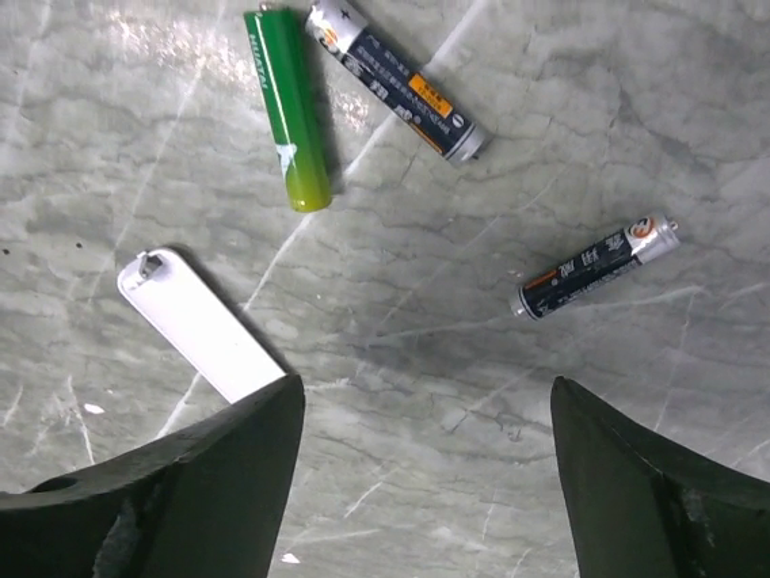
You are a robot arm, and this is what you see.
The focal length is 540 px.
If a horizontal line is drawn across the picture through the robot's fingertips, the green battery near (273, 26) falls above it.
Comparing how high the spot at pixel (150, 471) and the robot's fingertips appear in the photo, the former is lower.
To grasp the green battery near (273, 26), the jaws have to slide left.
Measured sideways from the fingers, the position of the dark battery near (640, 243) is 2 in to the right.
